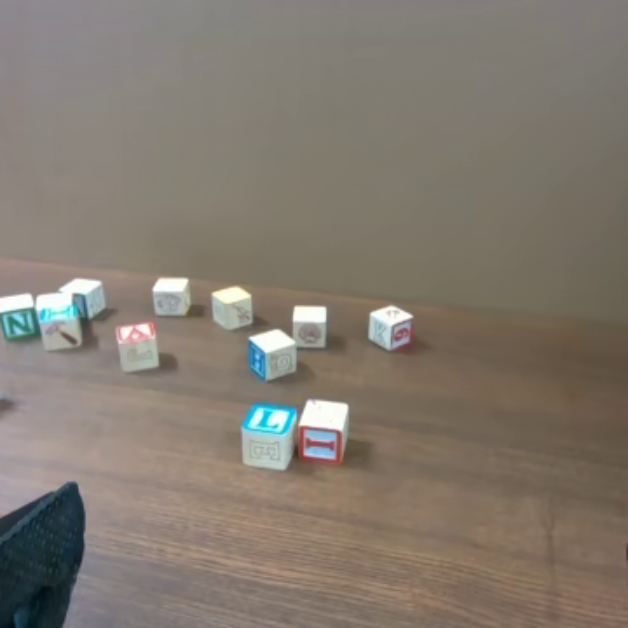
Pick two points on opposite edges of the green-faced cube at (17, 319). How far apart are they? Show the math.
Actual span ≈ 4.1 cm
Edge pixels: (13, 295), (21, 338)
Span in pixels = √((21 - 13)² + (338 - 295)²) = 44 px
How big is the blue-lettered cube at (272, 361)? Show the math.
Actual span ≈ 4.1 cm
Edge pixels: (272, 330), (272, 379)
Span in pixels = 379 - 330 = 49 px
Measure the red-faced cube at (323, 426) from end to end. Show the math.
Actual span ≈ 4.1 cm
Edge pixels: (319, 462), (326, 401)
Span in pixels = √((326 - 319)² + (462 - 401)²) = 61 px
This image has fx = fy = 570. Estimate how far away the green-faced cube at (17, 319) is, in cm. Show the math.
Distance from the camera = focal length · actual span / span in pixels = 570 · 4.1 / 44 = 53.1 cm
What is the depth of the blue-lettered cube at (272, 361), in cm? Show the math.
Distance from the camera = focal length · actual span / span in pixels = 570 · 4.1 / 49 = 47.7 cm
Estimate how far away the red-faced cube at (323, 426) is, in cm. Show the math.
Distance from the camera = focal length · actual span / span in pixels = 570 · 4.1 / 61 = 38.3 cm
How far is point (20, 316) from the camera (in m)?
0.513
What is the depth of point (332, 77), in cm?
54.8
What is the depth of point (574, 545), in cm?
33.3
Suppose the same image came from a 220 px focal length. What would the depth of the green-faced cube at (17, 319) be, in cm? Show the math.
Distance from the camera = focal length · actual span / span in pixels = 220 · 4.1 / 44 = 20.5 cm
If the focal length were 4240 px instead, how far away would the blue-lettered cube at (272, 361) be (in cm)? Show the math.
Distance from the camera = focal length · actual span / span in pixels = 4240 · 4.1 / 49 = 354.8 cm
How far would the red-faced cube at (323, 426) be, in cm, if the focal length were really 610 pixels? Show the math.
Distance from the camera = focal length · actual span / span in pixels = 610 · 4.1 / 61 = 41.0 cm
